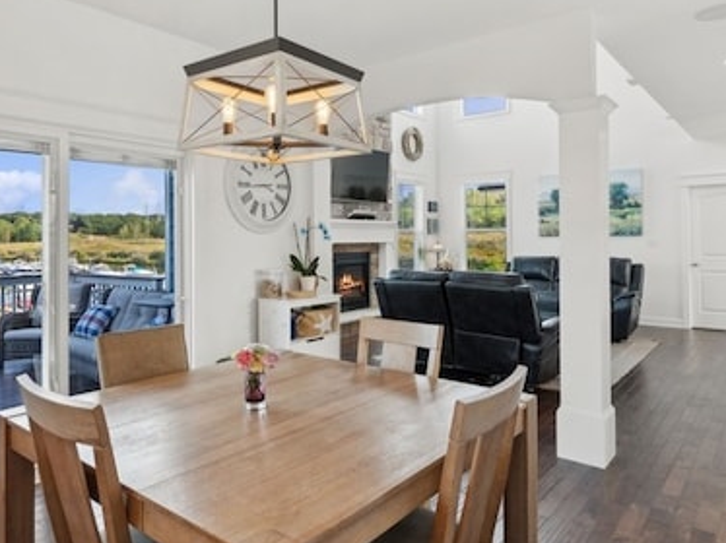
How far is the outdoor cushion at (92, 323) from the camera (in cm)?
348.8
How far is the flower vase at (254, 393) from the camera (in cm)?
196.3
